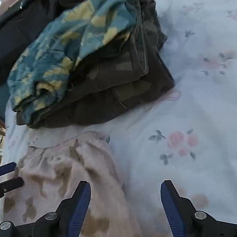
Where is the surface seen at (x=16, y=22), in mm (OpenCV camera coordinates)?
(-351, -346, 413)

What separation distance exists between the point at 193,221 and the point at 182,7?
37.6cm

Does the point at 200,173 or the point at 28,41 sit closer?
the point at 200,173

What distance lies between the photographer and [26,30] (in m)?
0.439

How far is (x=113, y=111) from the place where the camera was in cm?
20.3

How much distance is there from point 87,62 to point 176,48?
14.5 cm

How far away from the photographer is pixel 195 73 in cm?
19.2

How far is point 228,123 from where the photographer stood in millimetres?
146

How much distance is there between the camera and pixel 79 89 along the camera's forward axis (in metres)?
0.173

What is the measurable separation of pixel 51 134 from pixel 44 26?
44.6 cm

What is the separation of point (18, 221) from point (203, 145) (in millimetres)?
267

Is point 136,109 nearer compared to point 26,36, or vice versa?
point 136,109

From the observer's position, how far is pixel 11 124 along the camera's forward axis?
37.7 centimetres

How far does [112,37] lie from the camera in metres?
0.138

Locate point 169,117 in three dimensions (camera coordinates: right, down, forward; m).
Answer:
(0.060, -0.002, 0.185)

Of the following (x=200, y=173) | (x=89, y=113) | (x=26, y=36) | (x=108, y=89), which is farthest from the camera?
(x=26, y=36)

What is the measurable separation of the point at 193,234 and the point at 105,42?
0.511 ft

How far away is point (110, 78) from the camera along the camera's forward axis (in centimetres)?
16.0

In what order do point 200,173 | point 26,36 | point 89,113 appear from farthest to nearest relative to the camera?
point 26,36, point 89,113, point 200,173

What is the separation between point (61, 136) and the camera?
25.5 centimetres

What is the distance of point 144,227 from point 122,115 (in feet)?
0.444

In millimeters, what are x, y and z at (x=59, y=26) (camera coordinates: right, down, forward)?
(-69, -110, 161)

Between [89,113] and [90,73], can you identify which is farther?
[89,113]
